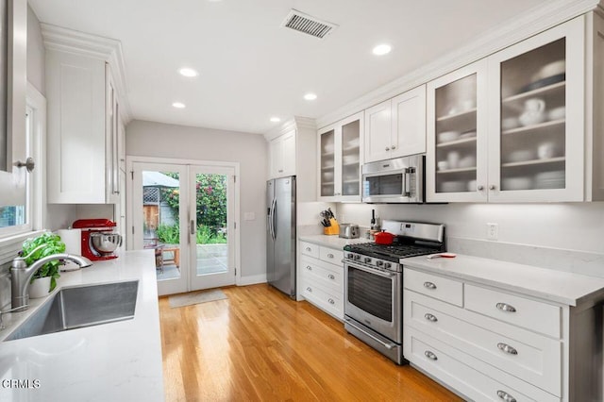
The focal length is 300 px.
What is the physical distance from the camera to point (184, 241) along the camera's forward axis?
14.8 ft

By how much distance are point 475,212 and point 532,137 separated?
83 centimetres

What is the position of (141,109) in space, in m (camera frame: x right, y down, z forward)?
(-2.05, -1.16, 3.80)

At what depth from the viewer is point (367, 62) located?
2.53 metres

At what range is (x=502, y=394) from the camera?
70.2 inches

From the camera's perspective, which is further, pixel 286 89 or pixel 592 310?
pixel 286 89

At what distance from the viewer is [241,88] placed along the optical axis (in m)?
3.08

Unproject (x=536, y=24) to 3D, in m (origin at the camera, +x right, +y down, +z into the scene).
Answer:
(1.48, -1.11, 1.88)

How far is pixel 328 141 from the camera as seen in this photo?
4062 mm

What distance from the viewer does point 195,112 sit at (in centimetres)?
391

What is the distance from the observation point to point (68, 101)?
206 centimetres

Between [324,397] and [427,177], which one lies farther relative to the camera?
[427,177]

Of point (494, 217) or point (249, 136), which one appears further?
point (249, 136)

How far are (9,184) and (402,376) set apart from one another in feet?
8.60

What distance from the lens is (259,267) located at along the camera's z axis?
200 inches

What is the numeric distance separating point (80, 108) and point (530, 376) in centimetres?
328

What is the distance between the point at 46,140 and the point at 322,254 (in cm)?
279

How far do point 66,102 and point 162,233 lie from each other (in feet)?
8.69

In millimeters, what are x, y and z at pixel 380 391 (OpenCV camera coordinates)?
(573, 1382, 2168)

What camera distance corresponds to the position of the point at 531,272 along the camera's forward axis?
6.60ft

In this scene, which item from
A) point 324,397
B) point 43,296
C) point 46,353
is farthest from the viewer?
point 324,397

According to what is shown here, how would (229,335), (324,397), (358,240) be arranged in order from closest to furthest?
(324,397), (229,335), (358,240)

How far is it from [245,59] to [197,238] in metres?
2.98
